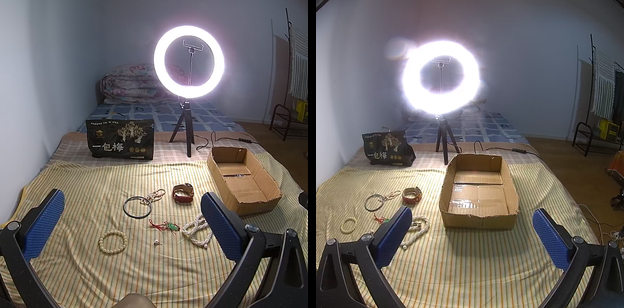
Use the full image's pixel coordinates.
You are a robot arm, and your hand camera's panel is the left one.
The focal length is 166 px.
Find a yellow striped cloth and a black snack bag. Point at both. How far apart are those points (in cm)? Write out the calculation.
Yellow striped cloth: pixel (104, 283), depth ≈ 22.0 cm
Black snack bag: pixel (121, 142), depth ≈ 57.4 cm
Difference in the image plane ≈ 26.3 cm
Depth difference = 57.4 - 22.0 = 35.4 cm
Distance = sqrt(difference in the image plane^2 + depth difference^2) = sqrt(26.3^2 + 35.4^2) = 44.1 cm
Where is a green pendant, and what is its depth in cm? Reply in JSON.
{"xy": [164, 226], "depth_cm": 34.2}
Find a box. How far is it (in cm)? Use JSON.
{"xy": [244, 179], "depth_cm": 44.0}
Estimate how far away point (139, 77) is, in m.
1.232
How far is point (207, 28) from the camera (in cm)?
135.6
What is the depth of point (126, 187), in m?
0.464
